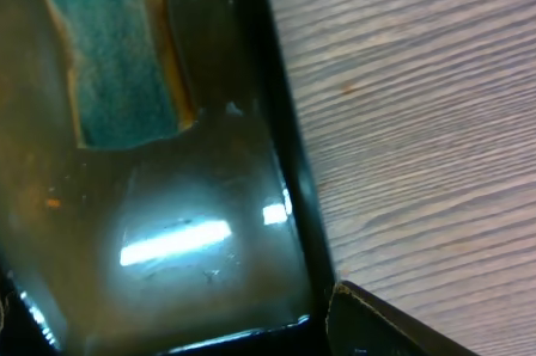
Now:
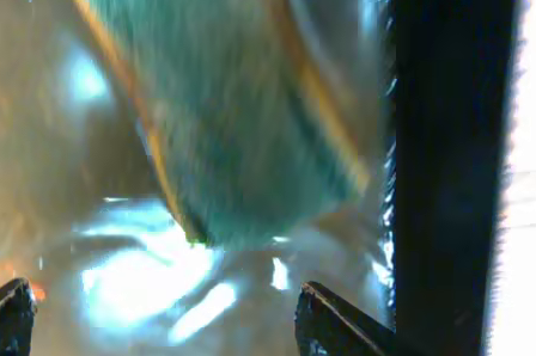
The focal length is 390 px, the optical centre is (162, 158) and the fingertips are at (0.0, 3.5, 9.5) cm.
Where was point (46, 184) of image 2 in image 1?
[42, 129]
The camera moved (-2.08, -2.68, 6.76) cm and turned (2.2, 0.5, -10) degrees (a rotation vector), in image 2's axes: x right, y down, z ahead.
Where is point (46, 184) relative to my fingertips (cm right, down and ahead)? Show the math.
In image 1: (42, 129)
Lens distortion: small
Corrected for the turn = (42, 129) rotated by (-2.2, -0.5, 10) degrees = (44, 123)
Disparity in y = 123 - 184 = -61 px
Pixels from centre = 123 - 158 = -35 px
Depth = (focal length × move down - pixels from centre × move ahead) / disparity = (390 × (-2.68) - (-35) × 6.76) / (-61) = (-1045.2 - (-236.6)) / (-61) = -808.6 / (-61) = 13.3 cm
Right of the camera = (x - centre x) × depth / focal length = (46 - 162) × 13.3 / 390 = -4.0 cm
Down from the camera = (y - centre y) × depth / focal length = (184 - 158) × 13.3 / 390 = 0.9 cm
From the fingertips = (right, down, depth) - fingertips = (-4.0, 0.9, 13.3) - (0.0, 3.5, 9.5) = (-4.0, -2.6, 3.8) cm
Between the fingers? no
